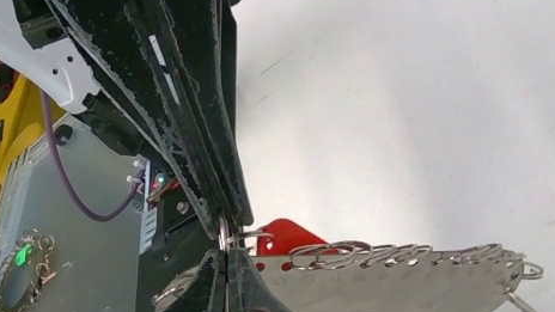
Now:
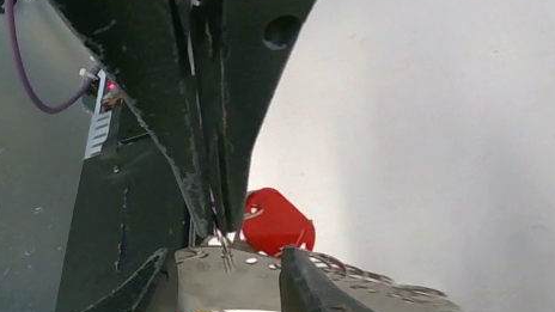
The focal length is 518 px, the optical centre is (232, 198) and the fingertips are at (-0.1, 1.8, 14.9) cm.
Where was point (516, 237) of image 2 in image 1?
[535, 234]
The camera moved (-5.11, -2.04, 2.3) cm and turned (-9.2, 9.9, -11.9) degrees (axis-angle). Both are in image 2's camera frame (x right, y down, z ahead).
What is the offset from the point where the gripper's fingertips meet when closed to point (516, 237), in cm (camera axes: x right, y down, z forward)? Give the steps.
Same point in image 1: (535, 234)
Lens distortion: small
Without the rotation = (535, 234) rotated by (9.2, -9.9, 11.9) degrees = (420, 199)
Shift in x = 420 − 516 = -96 px
Pixels from centre = 420 − 232 = 188 px
Depth = (focal length × move right − pixels from centre × move ahead) / shift = (518 × (-5.11) − 188 × 2.3) / (-96) = (-2646.98 − 432.4) / (-96) = -3079.38 / (-96) = 32.1 cm
Right of the camera = (x − centre x) × depth / focal length = (516 − 232) × 32.1 / 518 = 17.6 cm
Down from the camera = (y − centre y) × depth / focal length = (237 − 198) × 32.1 / 518 = 2.4 cm
Offset = (right, down, depth) − fingertips = (17.6, 2.4, 32.1) − (-0.1, 1.8, 14.9) = (17.7, 0.6, 17.2) cm
Would the fingertips close on that exact spot? no
